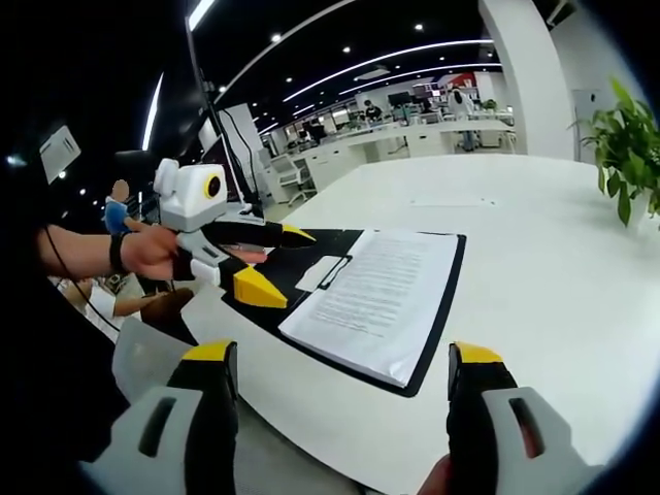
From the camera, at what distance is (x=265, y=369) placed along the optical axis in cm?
27.7

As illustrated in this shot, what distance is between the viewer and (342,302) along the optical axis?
1.106 feet

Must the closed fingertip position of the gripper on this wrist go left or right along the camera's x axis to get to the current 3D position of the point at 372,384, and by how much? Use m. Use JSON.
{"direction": "right", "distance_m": 0.035}

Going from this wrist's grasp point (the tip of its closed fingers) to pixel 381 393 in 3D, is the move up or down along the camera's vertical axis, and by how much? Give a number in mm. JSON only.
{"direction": "down", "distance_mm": 96}

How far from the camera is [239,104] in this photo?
373.9 cm

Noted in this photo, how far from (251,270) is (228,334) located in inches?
10.87

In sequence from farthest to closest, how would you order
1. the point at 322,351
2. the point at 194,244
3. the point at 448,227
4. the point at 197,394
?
the point at 448,227 → the point at 322,351 → the point at 194,244 → the point at 197,394

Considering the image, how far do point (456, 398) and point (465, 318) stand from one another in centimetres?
18.6

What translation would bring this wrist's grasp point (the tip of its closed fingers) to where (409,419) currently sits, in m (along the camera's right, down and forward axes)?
(0.069, 0.110, 0.042)

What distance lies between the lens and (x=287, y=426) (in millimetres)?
194

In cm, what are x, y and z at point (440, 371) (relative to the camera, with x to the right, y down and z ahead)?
(11.5, 13.5, 20.0)

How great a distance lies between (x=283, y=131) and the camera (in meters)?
4.829

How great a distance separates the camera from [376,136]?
8.078 feet

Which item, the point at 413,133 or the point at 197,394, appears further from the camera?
the point at 413,133

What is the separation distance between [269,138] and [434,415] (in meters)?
5.815

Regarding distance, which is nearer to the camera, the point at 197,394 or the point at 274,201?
the point at 197,394

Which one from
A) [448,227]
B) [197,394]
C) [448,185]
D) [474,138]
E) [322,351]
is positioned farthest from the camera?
[474,138]

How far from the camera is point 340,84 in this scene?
4565 millimetres

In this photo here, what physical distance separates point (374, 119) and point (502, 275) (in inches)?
228.30

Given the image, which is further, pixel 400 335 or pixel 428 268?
pixel 428 268

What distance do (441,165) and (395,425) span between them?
2.979 feet

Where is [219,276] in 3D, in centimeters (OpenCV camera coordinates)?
(-10.6, 2.2, 17.3)

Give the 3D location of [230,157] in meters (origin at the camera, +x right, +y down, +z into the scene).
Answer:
(-0.317, -0.279, 0.538)

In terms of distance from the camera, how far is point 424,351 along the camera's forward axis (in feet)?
0.744

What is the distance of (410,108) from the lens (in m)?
4.450

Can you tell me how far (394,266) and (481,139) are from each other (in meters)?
4.896

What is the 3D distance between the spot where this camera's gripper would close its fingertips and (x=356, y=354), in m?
0.139
